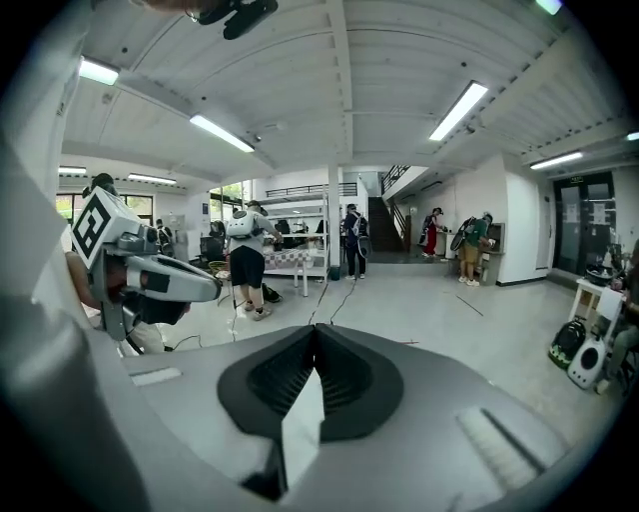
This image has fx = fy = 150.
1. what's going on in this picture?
it's a wide fisheye view of a bright indoor space where several people, many wearing backpacks, are standing around at tables and shelves, with gripper jaws in the foreground.
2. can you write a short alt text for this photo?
fisheye gripper view of a white-walled workspace with several people at work.
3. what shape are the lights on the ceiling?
they're long, thin rectangles.
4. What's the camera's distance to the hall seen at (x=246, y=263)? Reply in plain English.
It's roughly 172 centimetres from the lens.
